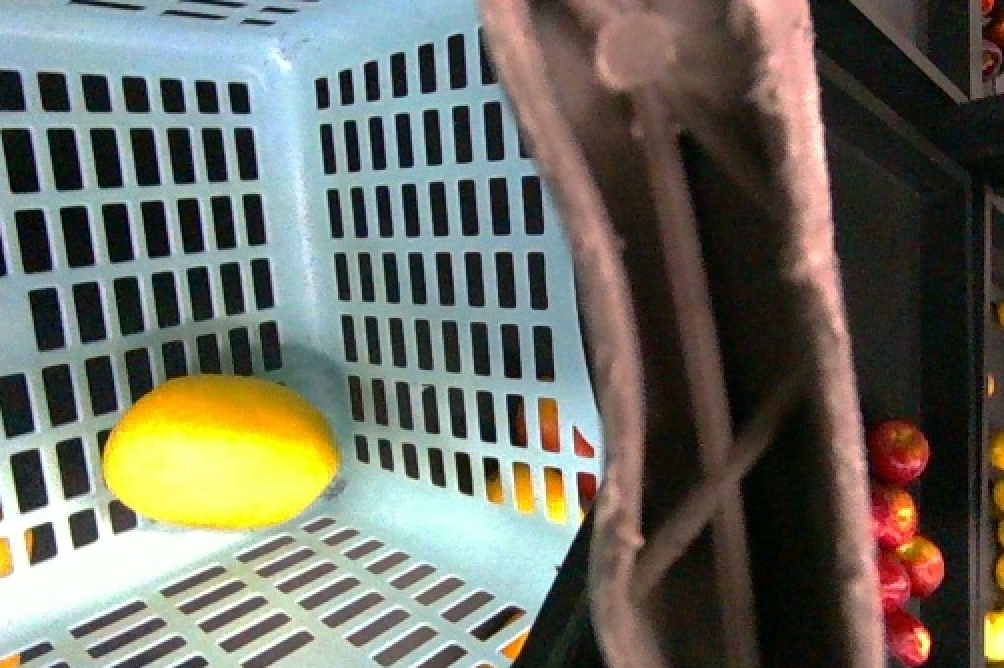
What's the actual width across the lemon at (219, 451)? 2.1 in.
